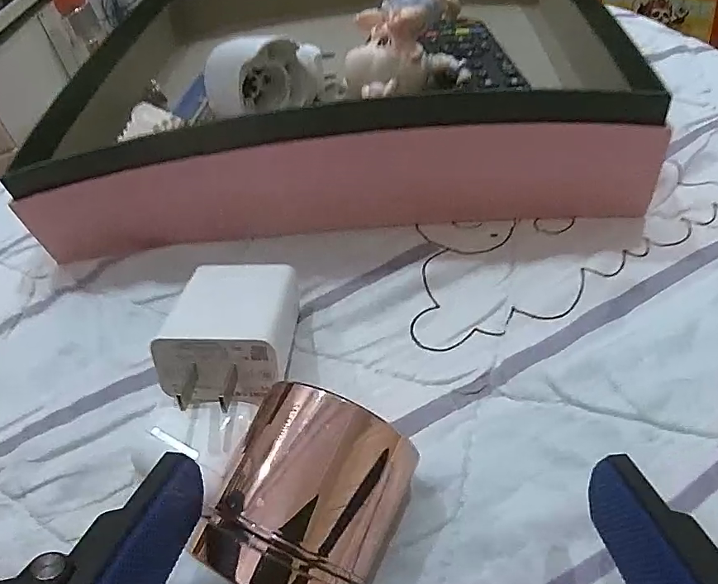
**Quick one: depth of point [87, 262]?**
approx. 22.6 centimetres

**Quick one: point [68, 45] nearer the lens than point [251, 528]? (Y/N)**
N

**Kindly provide the distance between point [68, 45] and point [573, 275].**
approx. 120.7 centimetres

**Point [268, 538] or point [583, 166]: which one is nearer the camera?**
point [268, 538]

**For this image, determine the depth of point [573, 275].**
approx. 17.6 centimetres

**How far is point [329, 572] from me, looking through this camera?**
approx. 10.5 centimetres

